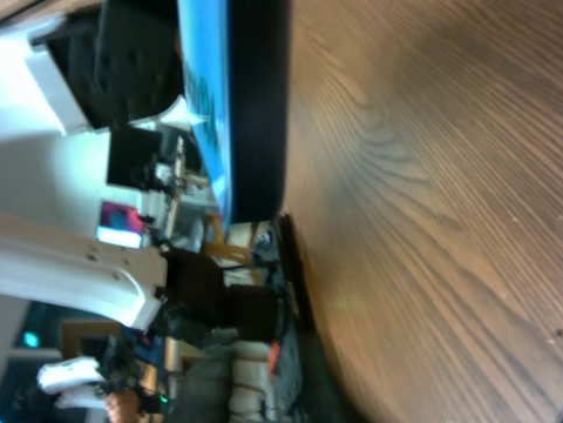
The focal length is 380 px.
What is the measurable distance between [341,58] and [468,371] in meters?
0.370

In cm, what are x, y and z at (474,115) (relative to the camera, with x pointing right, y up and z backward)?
(12.7, 6.3, -25.1)

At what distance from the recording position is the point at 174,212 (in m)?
2.539

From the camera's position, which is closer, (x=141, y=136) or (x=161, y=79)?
(x=161, y=79)

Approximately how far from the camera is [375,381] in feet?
0.971

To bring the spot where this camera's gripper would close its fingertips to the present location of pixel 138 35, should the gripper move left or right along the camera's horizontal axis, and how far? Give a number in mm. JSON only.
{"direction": "left", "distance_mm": 71}

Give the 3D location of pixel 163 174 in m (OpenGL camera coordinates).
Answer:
(-0.797, 0.251, -2.560)

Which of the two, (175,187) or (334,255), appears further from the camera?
(175,187)

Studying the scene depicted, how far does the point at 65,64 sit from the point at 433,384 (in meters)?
0.287

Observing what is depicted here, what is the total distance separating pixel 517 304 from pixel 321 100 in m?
0.362

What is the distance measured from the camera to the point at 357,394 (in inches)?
12.37

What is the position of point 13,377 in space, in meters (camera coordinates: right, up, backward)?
(-2.531, -1.566, -3.534)

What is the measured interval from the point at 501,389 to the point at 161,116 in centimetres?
24.0

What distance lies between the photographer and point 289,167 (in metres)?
0.567

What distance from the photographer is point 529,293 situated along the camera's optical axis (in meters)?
0.195

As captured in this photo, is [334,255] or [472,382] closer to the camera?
[472,382]

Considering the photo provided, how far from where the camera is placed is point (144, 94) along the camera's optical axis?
212mm

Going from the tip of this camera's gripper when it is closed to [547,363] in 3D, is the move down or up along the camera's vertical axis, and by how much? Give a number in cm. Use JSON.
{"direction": "down", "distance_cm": 3.8}

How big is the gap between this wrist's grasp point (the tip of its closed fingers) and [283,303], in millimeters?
332

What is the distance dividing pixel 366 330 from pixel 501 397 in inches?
5.05

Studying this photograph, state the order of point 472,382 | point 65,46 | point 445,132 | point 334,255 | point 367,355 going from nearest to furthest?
point 65,46 < point 472,382 < point 445,132 < point 367,355 < point 334,255

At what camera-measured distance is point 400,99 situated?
1.090 feet

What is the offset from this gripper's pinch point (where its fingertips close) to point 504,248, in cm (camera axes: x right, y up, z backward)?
(12.6, 1.4, -11.8)

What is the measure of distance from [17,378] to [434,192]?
4474 millimetres

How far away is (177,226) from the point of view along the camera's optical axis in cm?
256.5

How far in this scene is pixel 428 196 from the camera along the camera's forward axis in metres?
0.277

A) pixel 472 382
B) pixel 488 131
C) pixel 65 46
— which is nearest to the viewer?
pixel 65 46
